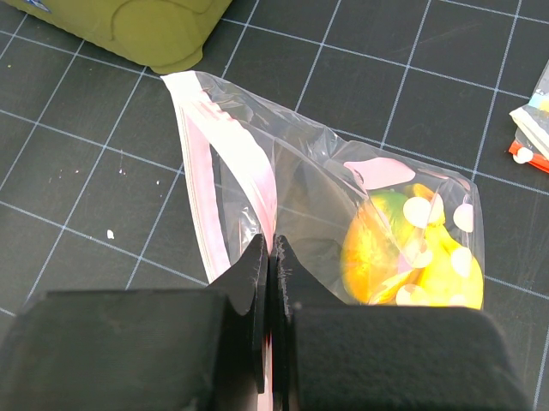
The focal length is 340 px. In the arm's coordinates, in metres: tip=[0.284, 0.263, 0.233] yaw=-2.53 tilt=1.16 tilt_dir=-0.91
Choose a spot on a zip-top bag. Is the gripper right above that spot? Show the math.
Zip-top bag: pixel (383, 224)
Spot straight below the gripper: (294, 279)
Error right in the image ~ 0.085 m
Error up in the image ~ 0.045 m
Image right, in the arm's axes = (cos(yaw), sin(yaw)) = (cos(-2.53), sin(-2.53)) = (-0.819, -0.574)
Image up, in the arm's axes = (-sin(yaw), cos(yaw)) = (0.574, -0.819)
Move = error right * image right + error up * image up = 0.085 * (-0.819, -0.574) + 0.045 * (0.574, -0.819) = (-0.044, -0.086) m
New position = tip + move = (0.284, 0.263) + (-0.044, -0.086) = (0.240, 0.177) m
Length of the move = sqrt((-0.044)**2 + (-0.086)**2) = 0.097 m
Lined up (within 0.02 m)? 0.097 >= 0.02, so no
